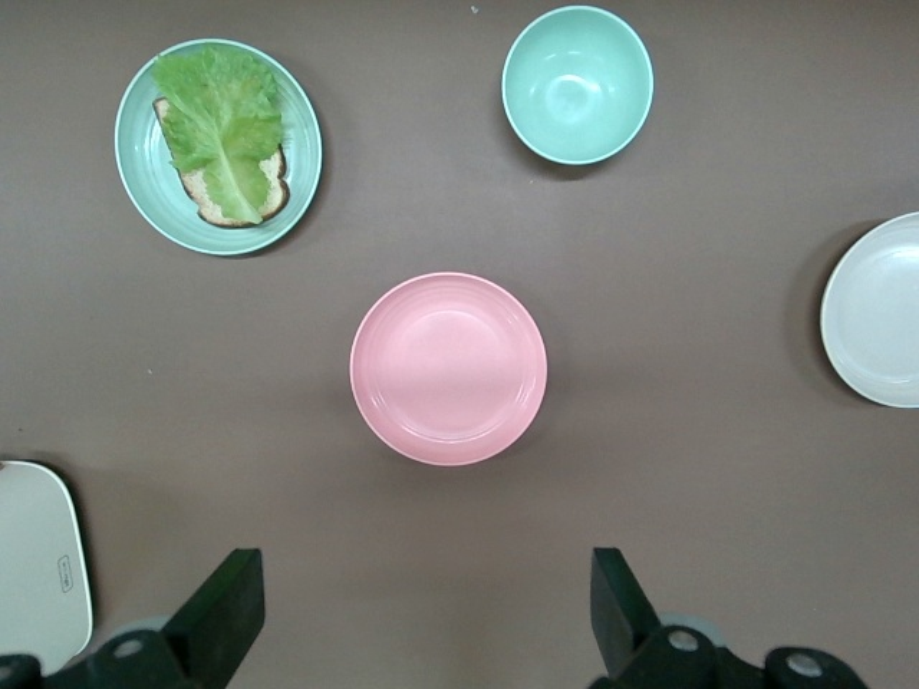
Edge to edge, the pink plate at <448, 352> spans 0.198 metres.
